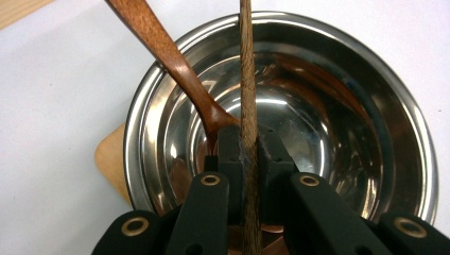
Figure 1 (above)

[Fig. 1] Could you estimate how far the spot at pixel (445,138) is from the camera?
I'd estimate 164 mm.
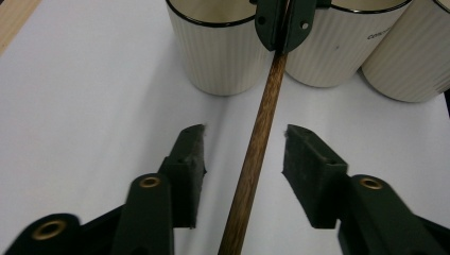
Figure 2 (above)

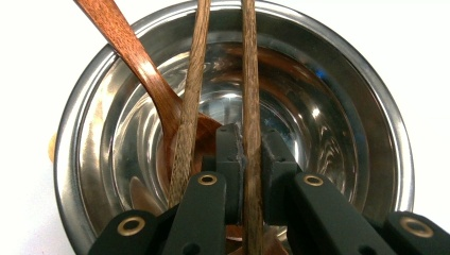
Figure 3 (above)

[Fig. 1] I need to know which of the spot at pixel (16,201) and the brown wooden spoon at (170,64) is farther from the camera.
The spot at pixel (16,201) is farther.
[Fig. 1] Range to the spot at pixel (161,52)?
98 mm from the camera.
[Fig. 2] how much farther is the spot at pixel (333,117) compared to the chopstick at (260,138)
It's 144 mm deeper.
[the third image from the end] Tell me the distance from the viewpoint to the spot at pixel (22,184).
Estimated at 131 mm.
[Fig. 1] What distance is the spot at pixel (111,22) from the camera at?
Approximately 171 mm.
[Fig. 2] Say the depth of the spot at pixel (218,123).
Roughly 232 mm from the viewpoint.
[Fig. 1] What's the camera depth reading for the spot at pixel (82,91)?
Around 151 mm.
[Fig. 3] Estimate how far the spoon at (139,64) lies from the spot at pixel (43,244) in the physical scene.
About 104 mm apart.
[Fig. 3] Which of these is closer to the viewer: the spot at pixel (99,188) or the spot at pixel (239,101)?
The spot at pixel (99,188) is nearer the lens.
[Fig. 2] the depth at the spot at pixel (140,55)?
Looks like 273 mm.
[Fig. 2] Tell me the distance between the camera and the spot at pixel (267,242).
I'd estimate 188 mm.
